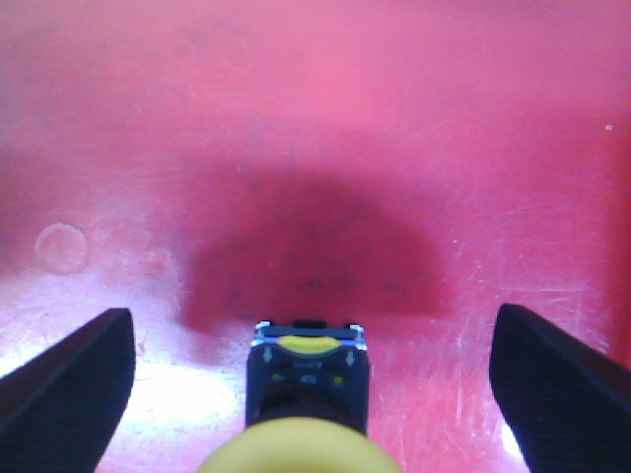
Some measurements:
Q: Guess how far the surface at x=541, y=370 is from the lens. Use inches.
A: 3.7 in
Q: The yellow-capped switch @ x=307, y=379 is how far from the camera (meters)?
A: 0.113 m
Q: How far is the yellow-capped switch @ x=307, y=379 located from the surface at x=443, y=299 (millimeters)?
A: 58 mm
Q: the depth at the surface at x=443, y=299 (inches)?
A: 5.9 in
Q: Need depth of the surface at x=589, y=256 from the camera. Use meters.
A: 0.150 m
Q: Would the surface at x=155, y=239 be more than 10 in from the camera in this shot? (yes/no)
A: no
